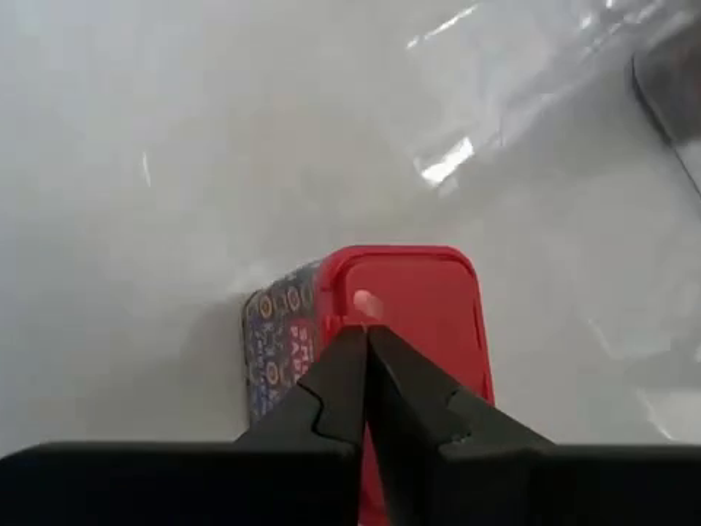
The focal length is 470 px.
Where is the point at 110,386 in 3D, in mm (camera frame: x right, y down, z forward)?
(-77, 39, 145)

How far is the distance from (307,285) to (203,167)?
0.251 ft

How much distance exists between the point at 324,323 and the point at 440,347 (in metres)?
0.029

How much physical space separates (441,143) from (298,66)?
0.241 ft

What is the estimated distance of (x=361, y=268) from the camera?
0.360 ft

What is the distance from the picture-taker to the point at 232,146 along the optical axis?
17.5 cm

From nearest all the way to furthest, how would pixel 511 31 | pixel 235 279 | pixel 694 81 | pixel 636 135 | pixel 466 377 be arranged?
pixel 466 377 → pixel 235 279 → pixel 511 31 → pixel 636 135 → pixel 694 81

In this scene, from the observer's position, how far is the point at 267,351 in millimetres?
144

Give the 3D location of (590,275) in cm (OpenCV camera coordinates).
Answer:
(12.4, 0.6, 25.2)

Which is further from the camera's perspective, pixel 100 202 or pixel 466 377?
pixel 100 202

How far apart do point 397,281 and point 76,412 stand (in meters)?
0.108

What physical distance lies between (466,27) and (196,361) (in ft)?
0.667

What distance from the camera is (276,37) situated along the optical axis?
189mm

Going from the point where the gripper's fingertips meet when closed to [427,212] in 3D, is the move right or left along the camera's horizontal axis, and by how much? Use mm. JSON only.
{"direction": "right", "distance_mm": 30}

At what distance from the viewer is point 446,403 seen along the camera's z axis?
2.70 inches

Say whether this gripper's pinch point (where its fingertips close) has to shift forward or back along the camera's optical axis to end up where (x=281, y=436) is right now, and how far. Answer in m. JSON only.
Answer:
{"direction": "back", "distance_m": 0.052}

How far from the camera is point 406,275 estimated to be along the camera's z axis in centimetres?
11.4

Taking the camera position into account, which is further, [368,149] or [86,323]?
[368,149]

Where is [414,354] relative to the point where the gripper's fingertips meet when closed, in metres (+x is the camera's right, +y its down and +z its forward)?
(0.008, -0.003, -0.022)

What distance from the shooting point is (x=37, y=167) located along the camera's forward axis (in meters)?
0.144

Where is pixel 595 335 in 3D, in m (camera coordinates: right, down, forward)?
(0.124, 0.037, 0.247)

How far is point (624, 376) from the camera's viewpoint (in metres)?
0.253

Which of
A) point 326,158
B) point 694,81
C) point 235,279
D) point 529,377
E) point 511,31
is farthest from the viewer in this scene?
point 694,81

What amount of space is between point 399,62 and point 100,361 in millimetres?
174

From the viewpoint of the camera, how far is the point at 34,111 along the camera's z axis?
0.146 metres

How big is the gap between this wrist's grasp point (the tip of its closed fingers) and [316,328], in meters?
0.013
